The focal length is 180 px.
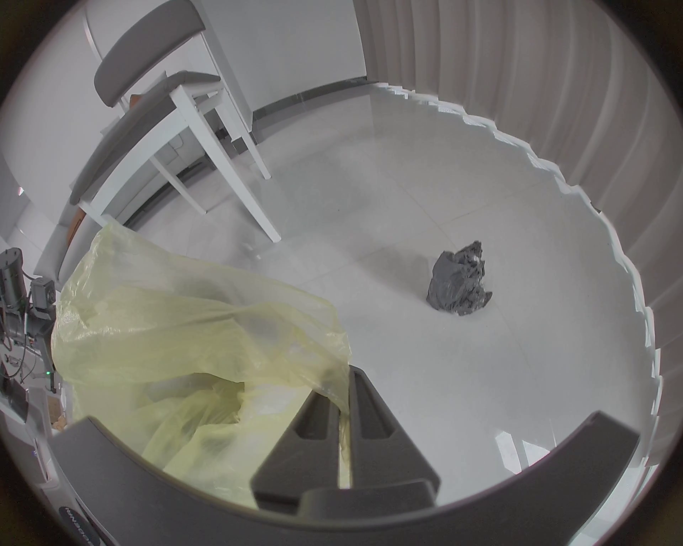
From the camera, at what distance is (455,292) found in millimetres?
231

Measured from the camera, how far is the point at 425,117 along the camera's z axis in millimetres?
747

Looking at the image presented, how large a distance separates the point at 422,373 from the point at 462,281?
18.6 centimetres

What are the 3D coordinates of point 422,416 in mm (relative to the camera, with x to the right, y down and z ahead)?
(144, 252, 256)

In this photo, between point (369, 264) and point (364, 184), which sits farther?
point (364, 184)

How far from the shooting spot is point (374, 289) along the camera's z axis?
384 millimetres

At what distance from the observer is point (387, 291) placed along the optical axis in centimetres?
37.6

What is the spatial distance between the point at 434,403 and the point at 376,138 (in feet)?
3.033

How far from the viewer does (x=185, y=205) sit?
813 millimetres

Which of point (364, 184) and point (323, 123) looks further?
point (323, 123)

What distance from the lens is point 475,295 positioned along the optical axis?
0.224 m

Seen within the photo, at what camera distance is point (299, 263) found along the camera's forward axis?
0.454 meters

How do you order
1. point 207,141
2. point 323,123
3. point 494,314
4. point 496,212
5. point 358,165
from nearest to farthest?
1. point 207,141
2. point 494,314
3. point 496,212
4. point 358,165
5. point 323,123

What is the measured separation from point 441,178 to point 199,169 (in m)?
1.526

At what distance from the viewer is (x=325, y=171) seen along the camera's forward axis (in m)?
0.625

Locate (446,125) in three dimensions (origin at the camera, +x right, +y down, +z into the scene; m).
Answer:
(0.522, -0.729, 0.675)

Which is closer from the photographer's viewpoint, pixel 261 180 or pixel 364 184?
pixel 364 184

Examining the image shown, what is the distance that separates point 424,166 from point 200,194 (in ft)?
3.593

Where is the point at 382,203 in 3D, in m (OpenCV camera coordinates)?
(0.116, -0.195, 0.492)

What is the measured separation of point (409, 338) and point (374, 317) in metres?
0.079

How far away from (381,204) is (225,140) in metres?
1.670

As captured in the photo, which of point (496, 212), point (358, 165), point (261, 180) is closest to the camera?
point (496, 212)

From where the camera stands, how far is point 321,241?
47.2 centimetres
